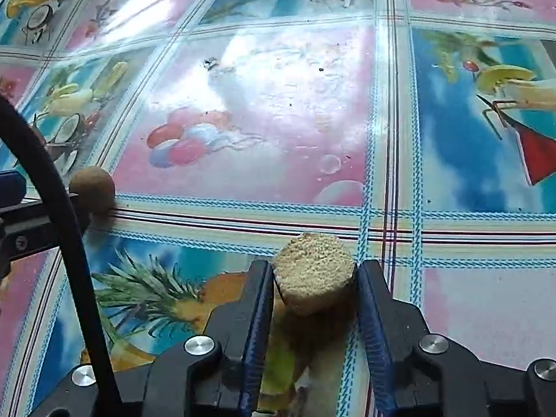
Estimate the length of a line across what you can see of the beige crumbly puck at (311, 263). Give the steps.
Physical size ≈ 2.6 cm
Endpoints: (299, 235), (329, 307)
Apparent size = √((329 − 299)² + (307 − 235)²) = 78 px
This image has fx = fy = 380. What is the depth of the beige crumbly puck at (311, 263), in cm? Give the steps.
Depth = focal length × physical size / apparent size = 380 × 2.6 / 78 = 12.7 cm
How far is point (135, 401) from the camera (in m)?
0.062
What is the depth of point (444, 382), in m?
0.065
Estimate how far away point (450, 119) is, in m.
0.164
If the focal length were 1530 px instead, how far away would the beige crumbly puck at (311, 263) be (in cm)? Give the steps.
Depth = focal length × physical size / apparent size = 1530 × 2.6 / 78 = 51.0 cm
